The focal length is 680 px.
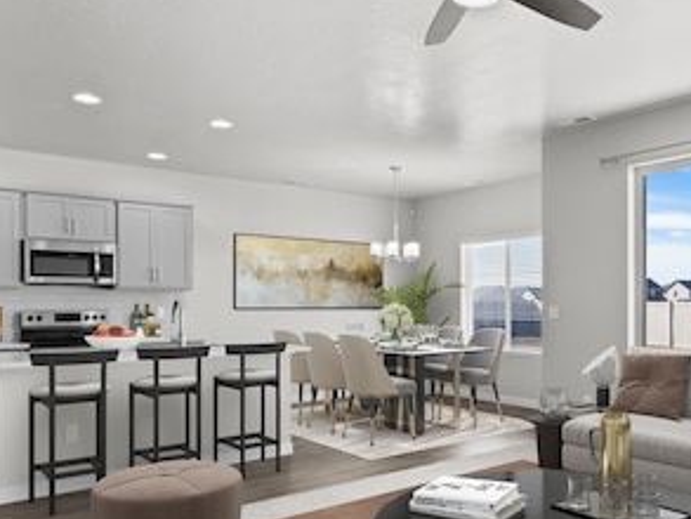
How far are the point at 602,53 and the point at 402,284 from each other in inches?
230

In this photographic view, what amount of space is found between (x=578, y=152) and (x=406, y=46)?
2308 mm

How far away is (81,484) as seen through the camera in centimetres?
476

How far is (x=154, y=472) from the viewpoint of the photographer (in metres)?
3.11

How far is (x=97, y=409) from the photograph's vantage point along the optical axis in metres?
4.63

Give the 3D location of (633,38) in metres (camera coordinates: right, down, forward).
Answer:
(1.63, -1.25, 3.65)

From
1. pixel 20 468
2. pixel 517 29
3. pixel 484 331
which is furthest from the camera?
pixel 484 331

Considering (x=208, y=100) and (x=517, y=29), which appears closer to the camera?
(x=517, y=29)

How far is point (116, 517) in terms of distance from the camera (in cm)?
280

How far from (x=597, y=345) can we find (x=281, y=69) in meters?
3.20

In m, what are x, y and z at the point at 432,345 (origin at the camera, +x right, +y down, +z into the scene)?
(0.93, 0.89, 6.90)

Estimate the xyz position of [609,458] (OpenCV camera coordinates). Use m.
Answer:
(0.99, 0.75, 2.37)

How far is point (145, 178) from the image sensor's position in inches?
309

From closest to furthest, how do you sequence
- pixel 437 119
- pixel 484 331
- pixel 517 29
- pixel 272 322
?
pixel 517 29, pixel 437 119, pixel 484 331, pixel 272 322

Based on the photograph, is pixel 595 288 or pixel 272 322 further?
pixel 272 322

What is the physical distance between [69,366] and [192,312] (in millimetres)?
3235

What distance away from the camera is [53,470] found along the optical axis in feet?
14.1

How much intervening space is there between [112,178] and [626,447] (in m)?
6.46

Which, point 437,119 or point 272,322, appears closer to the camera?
point 437,119

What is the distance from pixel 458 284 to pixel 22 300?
15.5ft

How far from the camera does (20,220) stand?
22.8ft

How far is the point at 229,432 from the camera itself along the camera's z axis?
5.35 meters

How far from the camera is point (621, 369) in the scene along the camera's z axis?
14.1 feet
